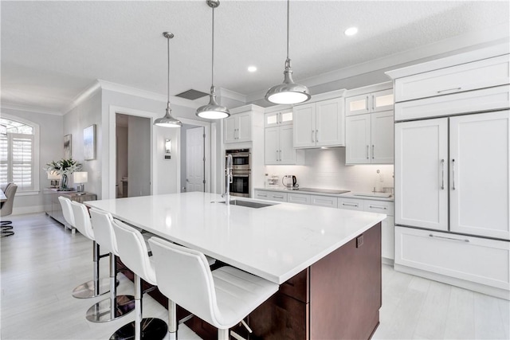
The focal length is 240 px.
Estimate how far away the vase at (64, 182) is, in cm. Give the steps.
Edges: (65, 174), (63, 190)
Actual size ≈ 36.8 cm
Apparent size = sqrt((65 - 63)^2 + (190 - 174)^2) = 16 px
Depth = focal length * actual size / apparent size = 240 * 36.8 / 16 = 552.0 cm
